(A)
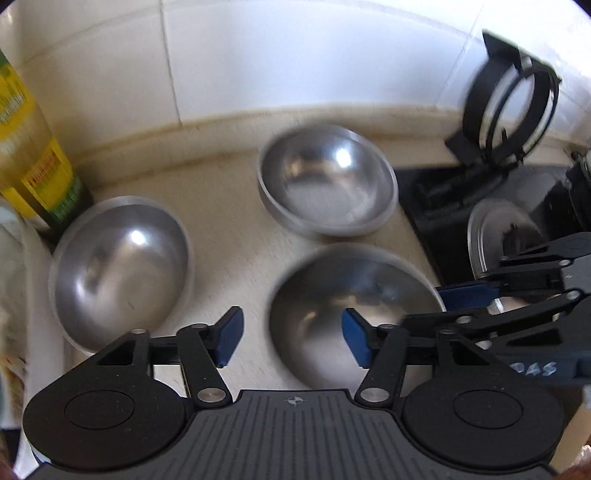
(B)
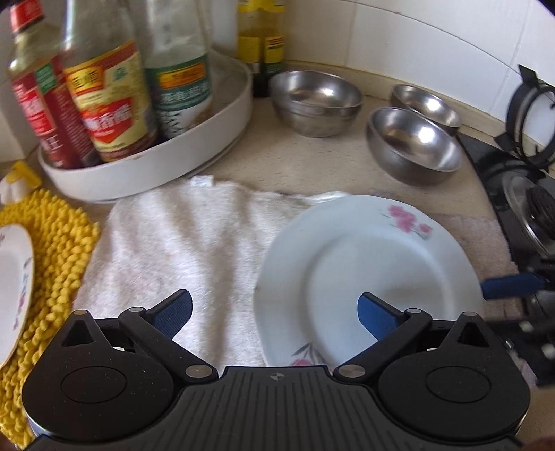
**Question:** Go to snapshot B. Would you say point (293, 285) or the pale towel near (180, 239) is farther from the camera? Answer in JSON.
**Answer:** {"value": "pale towel near (180, 239)"}

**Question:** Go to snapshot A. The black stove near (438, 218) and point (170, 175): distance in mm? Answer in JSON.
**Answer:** {"value_mm": 280}

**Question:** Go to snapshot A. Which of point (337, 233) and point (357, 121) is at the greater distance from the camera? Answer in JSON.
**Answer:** {"value": "point (357, 121)"}

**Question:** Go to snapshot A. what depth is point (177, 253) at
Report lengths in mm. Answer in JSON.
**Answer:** {"value_mm": 168}

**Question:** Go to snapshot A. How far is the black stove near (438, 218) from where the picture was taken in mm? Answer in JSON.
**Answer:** {"value_mm": 260}

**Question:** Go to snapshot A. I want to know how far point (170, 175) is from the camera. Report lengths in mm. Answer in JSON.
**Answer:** {"value_mm": 253}

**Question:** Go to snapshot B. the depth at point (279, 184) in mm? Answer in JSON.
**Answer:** {"value_mm": 249}

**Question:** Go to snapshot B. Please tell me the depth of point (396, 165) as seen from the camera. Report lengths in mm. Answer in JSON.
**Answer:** {"value_mm": 221}

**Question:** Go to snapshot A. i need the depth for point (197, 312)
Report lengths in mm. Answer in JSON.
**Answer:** {"value_mm": 195}

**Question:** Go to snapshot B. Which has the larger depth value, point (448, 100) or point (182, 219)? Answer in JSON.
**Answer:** {"value": "point (448, 100)"}

